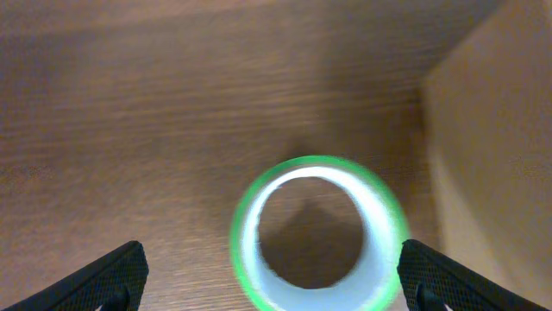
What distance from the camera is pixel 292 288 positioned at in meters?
0.186

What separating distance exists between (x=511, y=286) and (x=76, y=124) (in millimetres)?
293

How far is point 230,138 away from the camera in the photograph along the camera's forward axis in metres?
0.209

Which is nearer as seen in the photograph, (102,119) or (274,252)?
(274,252)

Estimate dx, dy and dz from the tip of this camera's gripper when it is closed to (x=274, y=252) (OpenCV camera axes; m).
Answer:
(0.000, 0.033, 0.097)

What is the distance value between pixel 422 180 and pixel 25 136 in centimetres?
30.5

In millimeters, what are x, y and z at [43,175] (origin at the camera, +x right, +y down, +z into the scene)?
(-180, 15, 214)

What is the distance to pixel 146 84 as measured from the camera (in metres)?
0.221

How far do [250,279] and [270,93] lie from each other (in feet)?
0.429

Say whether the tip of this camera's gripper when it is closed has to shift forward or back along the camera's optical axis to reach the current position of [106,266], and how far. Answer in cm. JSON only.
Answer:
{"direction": "back", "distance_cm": 2.1}

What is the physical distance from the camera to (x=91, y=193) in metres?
0.208

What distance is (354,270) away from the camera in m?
0.186

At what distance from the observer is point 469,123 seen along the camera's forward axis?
0.152 meters

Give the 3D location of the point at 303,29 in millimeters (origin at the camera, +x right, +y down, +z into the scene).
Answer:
(21, -100, 220)

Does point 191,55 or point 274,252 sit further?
point 191,55

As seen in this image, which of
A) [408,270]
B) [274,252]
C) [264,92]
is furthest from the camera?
[264,92]

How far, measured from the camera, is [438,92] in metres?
0.185

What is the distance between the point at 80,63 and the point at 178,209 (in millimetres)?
149

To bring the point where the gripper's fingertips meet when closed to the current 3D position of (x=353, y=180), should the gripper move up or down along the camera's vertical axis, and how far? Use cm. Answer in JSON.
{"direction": "up", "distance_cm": 2.0}

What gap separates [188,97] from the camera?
217 millimetres

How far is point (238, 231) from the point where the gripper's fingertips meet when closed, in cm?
5.7

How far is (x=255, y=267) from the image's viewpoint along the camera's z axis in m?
0.157

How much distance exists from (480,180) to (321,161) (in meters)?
0.083

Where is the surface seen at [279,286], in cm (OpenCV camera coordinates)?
(0.2, 8.3, 17.9)

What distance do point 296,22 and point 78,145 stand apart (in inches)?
7.74

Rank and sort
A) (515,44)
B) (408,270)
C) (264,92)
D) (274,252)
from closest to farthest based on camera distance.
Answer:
1. (408,270)
2. (515,44)
3. (274,252)
4. (264,92)

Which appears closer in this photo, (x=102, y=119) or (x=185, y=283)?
(x=185, y=283)
